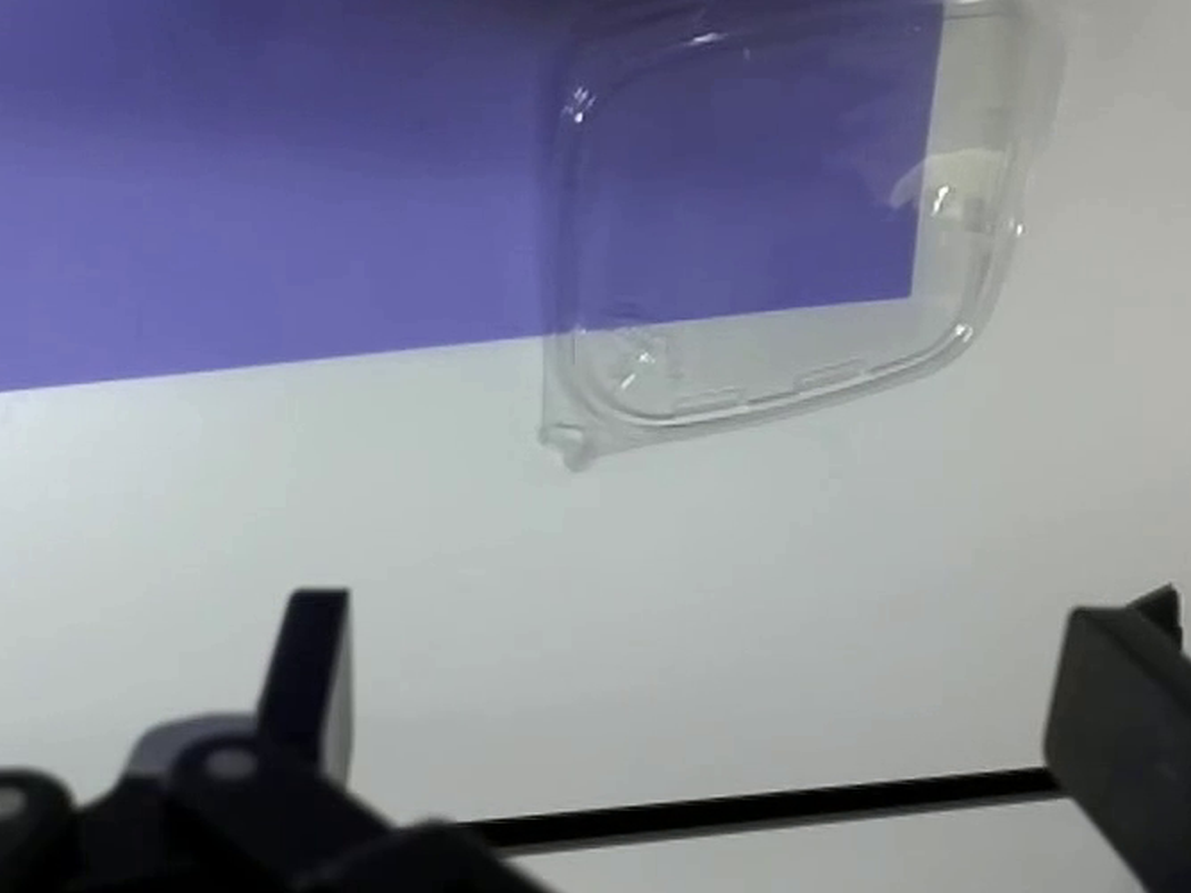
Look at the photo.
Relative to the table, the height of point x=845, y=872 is 0.000 m.
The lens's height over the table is 0.388 m.
